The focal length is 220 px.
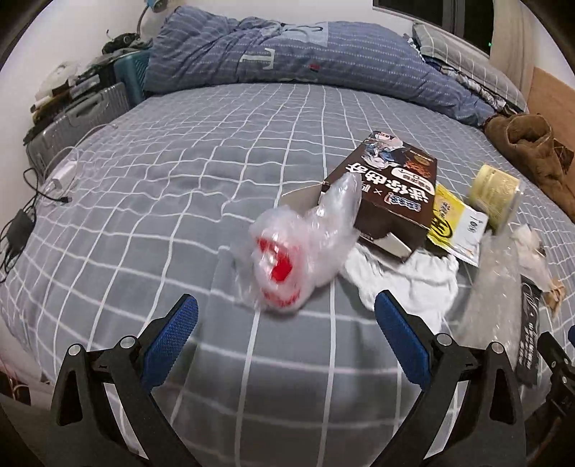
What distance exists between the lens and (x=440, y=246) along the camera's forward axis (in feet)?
0.553

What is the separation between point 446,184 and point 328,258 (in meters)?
0.255

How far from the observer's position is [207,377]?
0.108 meters

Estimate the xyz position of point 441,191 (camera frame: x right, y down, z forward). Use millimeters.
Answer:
(196, -56, 223)

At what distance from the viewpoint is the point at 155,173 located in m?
0.257

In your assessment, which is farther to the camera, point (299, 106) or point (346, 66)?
point (346, 66)

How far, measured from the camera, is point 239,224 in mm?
187

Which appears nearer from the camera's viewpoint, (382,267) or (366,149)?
(382,267)

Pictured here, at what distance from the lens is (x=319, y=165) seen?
260 millimetres

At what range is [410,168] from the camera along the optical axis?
0.600ft

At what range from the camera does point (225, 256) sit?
162 millimetres

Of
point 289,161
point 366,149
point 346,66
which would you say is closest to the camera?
point 366,149

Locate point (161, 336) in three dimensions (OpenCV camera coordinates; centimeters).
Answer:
(-4.9, 4.0, 7.1)

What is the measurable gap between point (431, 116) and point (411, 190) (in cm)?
66.5

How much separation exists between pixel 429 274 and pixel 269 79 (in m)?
0.818

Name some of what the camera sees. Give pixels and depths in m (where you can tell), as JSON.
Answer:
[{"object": "white tissue", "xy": [413, 276], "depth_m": 0.154}, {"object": "charger", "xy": [60, 179]}, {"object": "blue folded duvet", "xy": [287, 50], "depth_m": 0.565}, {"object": "checked bed sheet", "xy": [143, 200], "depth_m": 0.217}, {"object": "yellow yoghurt cup", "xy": [495, 190]}, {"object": "brown carton", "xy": [391, 190], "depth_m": 0.158}]

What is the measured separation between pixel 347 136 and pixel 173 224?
0.989 ft

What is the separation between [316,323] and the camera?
5.25 inches
